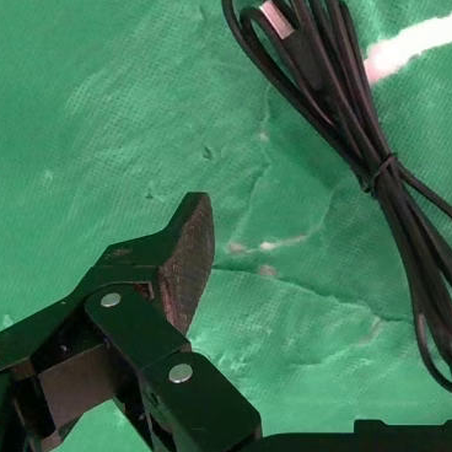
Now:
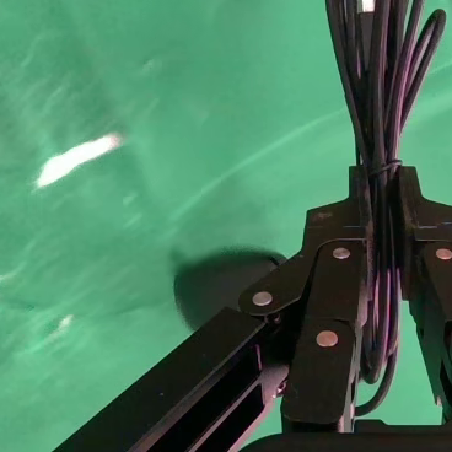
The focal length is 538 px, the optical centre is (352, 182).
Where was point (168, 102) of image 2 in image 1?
out of view
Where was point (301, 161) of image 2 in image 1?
out of view
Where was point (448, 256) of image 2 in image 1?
on the gripper
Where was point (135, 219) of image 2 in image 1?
out of view
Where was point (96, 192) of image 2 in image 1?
[444, 106]
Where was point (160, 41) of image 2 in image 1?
out of view
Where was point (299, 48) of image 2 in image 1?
out of view
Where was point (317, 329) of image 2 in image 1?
on the gripper
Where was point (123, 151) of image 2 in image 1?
out of view
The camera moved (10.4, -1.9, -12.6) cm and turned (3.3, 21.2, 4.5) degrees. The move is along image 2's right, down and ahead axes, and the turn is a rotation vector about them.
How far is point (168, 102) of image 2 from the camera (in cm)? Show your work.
In image 1: out of view, so can't triangulate
Depth ≈ 30.3 cm
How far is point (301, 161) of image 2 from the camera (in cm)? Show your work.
In image 1: out of view, so can't triangulate
Depth ≈ 33.9 cm
